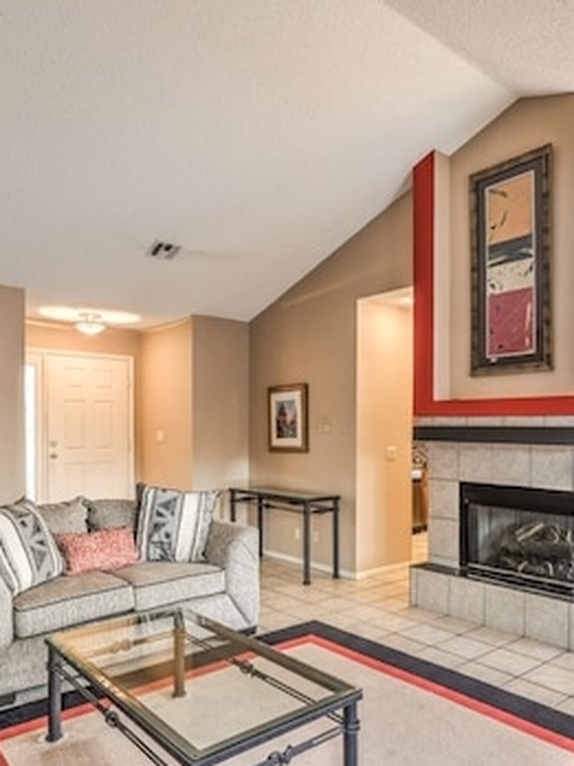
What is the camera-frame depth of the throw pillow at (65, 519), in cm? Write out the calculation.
Opposite edges: (37, 510), (88, 510)
Physical size parallel to the image plane ≈ 30.3 cm
Size in pixels = 88 − 37 = 51 px
Focal length ≈ 620 px
Depth = focal length × physical size ÷ size in pixels = 620 × 30.3 ÷ 51 = 368.4 cm
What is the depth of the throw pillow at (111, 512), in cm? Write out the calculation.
Opposite edges: (87, 515), (137, 513)
Physical size parallel to the image plane ≈ 31.9 cm
Size in pixels = √((137 − 87)² + (515 − 513)²) = 50 px
Depth = focal length × physical size ÷ size in pixels = 620 × 31.9 ÷ 50 = 395.6 cm
